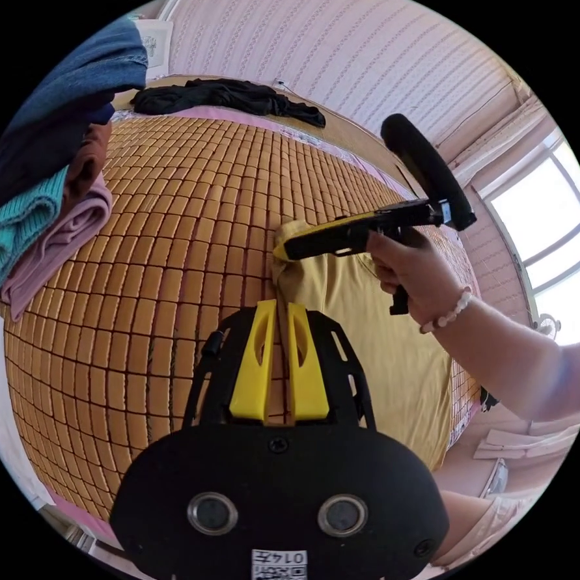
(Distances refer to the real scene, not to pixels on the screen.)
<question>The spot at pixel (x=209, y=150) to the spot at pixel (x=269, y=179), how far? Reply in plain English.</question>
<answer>Looks like 5.8 inches.</answer>
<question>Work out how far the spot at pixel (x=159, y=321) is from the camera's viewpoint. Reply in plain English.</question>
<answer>Depth: 6.4 inches.</answer>
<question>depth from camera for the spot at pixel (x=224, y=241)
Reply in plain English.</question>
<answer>It's 8.9 inches away.</answer>
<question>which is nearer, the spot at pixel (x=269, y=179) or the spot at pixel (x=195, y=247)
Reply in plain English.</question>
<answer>The spot at pixel (x=195, y=247).</answer>
